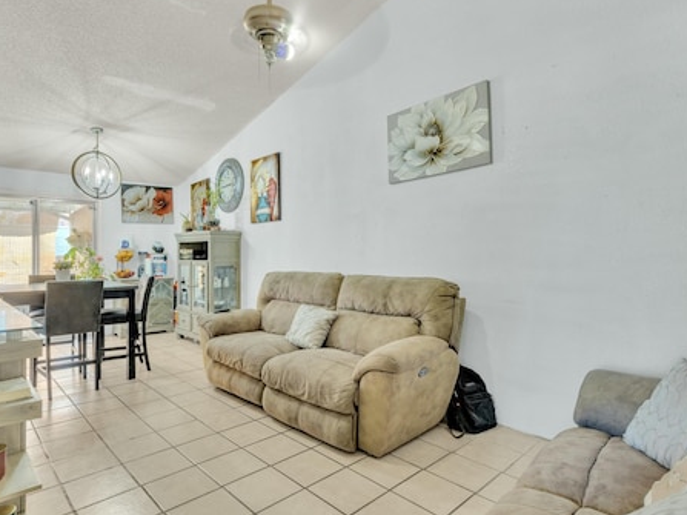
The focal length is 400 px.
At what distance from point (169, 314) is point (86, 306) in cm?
247

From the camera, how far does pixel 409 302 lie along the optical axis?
2888 mm

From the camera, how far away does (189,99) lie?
4081 mm

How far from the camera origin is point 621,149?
2.24 m

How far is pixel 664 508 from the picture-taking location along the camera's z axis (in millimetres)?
769

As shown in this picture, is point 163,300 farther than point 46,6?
Yes

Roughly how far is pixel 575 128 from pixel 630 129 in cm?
27

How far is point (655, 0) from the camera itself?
6.96 feet

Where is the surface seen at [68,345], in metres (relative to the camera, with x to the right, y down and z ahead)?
(-3.54, 1.12, 4.98)

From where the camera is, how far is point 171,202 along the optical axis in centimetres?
646

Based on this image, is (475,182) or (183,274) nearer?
(475,182)

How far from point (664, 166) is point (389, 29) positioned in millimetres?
2250

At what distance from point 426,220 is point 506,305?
0.84 m

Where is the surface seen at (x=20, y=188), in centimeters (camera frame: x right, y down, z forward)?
(-436, -93, 519)

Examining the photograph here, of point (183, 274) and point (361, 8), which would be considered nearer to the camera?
point (361, 8)

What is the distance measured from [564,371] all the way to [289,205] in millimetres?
2912

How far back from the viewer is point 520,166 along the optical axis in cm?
261

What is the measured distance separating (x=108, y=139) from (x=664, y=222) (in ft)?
17.5

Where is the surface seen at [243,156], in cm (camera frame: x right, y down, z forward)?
(-125, -126, 490)

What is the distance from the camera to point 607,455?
5.35 feet

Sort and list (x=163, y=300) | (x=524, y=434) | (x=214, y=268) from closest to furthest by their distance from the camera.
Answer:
(x=524, y=434), (x=214, y=268), (x=163, y=300)

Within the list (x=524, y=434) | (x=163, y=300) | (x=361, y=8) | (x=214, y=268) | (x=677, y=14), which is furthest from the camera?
(x=163, y=300)

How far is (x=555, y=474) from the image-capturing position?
1.52 meters
